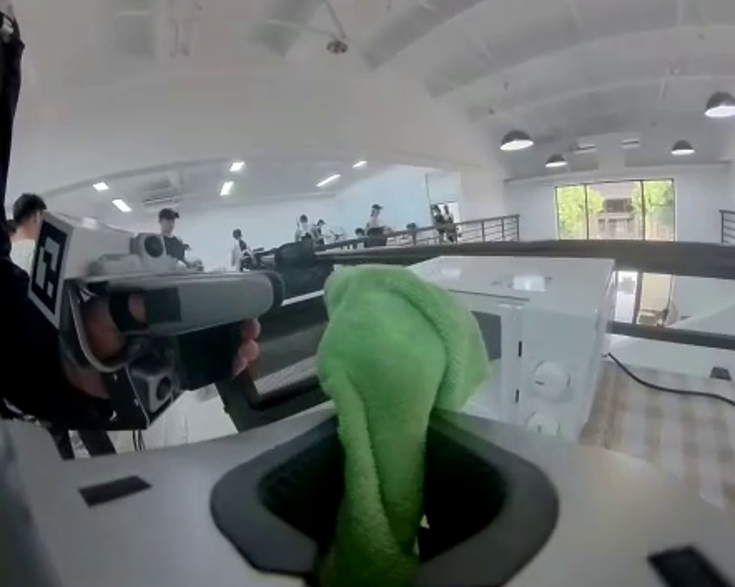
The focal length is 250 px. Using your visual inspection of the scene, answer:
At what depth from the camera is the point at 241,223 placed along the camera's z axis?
162.91 inches

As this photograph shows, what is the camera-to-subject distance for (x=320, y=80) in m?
2.549

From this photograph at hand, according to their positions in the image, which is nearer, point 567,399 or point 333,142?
point 567,399

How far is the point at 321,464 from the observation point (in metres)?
0.083

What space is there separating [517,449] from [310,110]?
136.59 inches

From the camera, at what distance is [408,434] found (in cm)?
9.0

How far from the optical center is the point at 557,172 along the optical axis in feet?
15.154

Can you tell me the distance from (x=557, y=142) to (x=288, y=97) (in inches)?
226.37

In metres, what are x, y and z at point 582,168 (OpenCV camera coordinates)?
(4.877, -2.851, 4.210)

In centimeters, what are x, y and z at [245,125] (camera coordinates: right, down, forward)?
(-133.8, -178.6, 226.9)

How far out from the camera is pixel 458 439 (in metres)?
0.077

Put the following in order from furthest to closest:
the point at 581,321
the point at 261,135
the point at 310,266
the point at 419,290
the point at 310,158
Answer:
the point at 310,158 > the point at 261,135 > the point at 310,266 > the point at 581,321 > the point at 419,290

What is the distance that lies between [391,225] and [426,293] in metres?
5.013

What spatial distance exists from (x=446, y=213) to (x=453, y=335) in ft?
17.276

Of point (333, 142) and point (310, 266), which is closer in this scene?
point (310, 266)

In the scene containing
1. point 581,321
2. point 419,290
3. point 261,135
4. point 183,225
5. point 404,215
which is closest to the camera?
point 419,290

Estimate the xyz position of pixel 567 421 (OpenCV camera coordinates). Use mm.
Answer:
(232, 154, 227)

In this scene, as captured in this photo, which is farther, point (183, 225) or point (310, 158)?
point (183, 225)

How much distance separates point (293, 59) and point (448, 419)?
147.30 inches

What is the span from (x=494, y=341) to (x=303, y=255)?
1.566 m

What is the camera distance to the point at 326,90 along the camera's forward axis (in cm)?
262.9

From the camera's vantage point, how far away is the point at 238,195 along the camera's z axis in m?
3.991

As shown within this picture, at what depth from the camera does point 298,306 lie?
1.570ft
